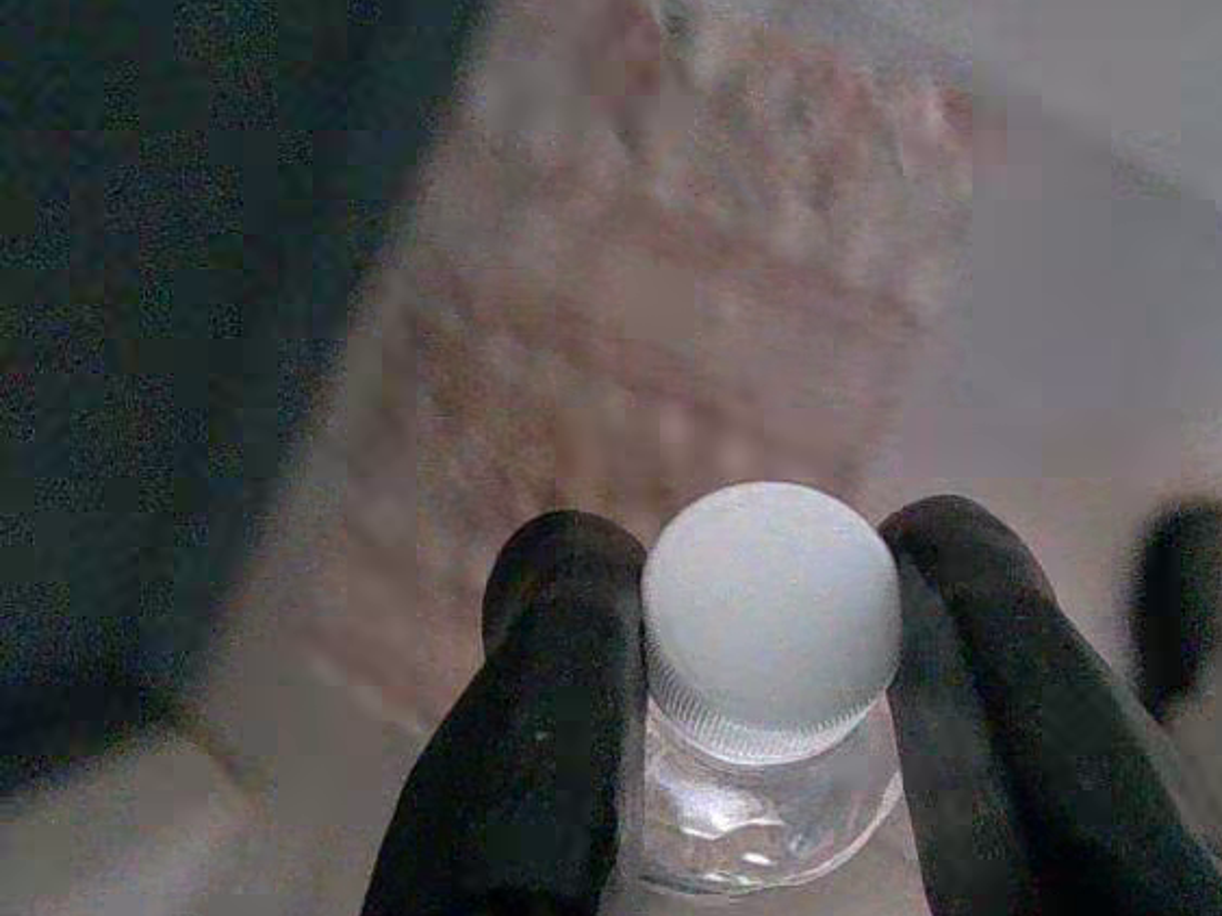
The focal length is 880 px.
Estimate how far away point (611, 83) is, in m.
0.658
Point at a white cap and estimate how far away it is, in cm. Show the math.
Position in the image: (769, 582)
Edge pixels: (771, 482), (771, 762)
Apparent size = 762 − 482 = 280 px
Physical size ≈ 3.0 cm
Distance from the camera = focal length × physical size ÷ apparent size = 880 × 3.0 ÷ 280 = 9.4 cm
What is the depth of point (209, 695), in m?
0.879
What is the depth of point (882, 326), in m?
0.633
